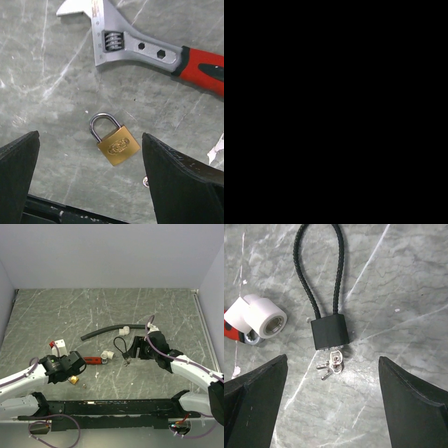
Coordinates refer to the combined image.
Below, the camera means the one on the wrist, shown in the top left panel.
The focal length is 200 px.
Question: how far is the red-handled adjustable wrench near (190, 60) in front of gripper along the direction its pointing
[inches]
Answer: 3.1 in forward.

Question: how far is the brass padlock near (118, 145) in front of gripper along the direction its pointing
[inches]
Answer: 1.1 in forward.

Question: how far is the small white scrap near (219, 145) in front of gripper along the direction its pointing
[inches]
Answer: 1.3 in forward.

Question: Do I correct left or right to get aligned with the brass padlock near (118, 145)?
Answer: right

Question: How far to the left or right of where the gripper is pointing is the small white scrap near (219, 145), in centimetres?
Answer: Roughly 14.1 cm to the right for the small white scrap near (219, 145).

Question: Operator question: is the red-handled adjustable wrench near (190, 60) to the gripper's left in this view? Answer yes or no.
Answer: No

